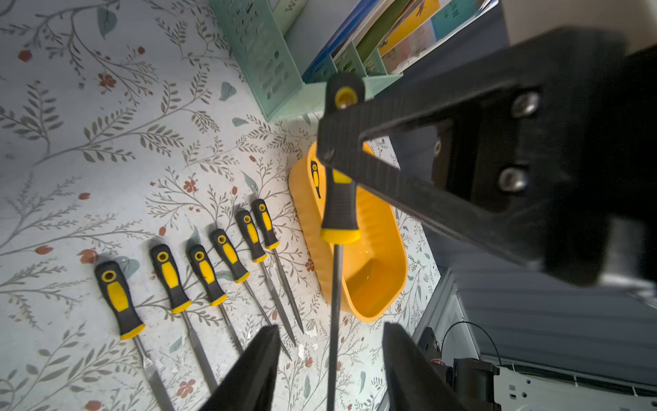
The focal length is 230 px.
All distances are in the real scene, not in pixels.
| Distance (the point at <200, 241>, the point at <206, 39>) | 23.9 centimetres |
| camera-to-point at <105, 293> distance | 18.1 centimetres |
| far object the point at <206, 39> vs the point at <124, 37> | the point at <206, 39> |
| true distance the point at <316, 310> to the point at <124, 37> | 36.4 centimetres |
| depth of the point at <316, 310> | 32.4 centimetres |
